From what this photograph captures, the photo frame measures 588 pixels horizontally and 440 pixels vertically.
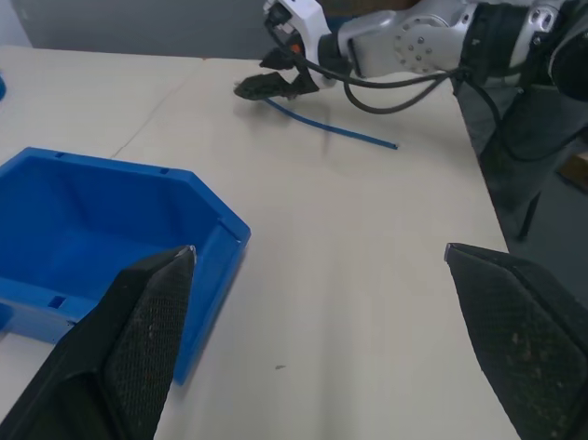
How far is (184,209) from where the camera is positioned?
0.856 ft

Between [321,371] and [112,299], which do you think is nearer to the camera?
[112,299]

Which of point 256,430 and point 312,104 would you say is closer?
point 256,430

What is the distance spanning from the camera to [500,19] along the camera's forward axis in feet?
0.989

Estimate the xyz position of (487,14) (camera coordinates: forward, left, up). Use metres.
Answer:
(0.306, -0.162, 0.173)

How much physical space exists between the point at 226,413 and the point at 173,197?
14.4cm

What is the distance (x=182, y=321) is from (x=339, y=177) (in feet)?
0.997

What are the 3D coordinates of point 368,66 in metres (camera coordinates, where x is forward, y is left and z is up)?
(0.378, -0.077, 0.159)

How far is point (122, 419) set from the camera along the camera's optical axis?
0.060m

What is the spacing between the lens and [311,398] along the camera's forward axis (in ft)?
0.728

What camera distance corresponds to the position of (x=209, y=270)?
9.07 inches

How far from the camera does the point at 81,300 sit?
17.6 cm

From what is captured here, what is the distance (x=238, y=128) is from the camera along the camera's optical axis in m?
0.438

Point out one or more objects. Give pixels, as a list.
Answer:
- cable [329, 129]

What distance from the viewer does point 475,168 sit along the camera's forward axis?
38.9cm

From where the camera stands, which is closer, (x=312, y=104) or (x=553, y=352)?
(x=553, y=352)

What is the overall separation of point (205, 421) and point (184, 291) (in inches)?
6.14

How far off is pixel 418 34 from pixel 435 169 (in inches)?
5.24
